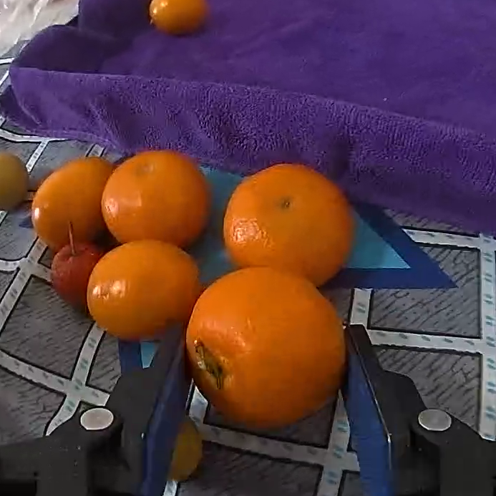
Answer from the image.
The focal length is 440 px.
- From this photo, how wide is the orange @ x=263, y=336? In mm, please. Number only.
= 37
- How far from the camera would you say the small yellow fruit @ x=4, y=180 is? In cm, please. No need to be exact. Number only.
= 17
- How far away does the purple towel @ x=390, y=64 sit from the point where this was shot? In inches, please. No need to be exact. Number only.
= 8
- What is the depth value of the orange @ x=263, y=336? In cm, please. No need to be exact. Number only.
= 9
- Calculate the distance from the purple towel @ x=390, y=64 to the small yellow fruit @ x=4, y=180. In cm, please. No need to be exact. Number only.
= 19
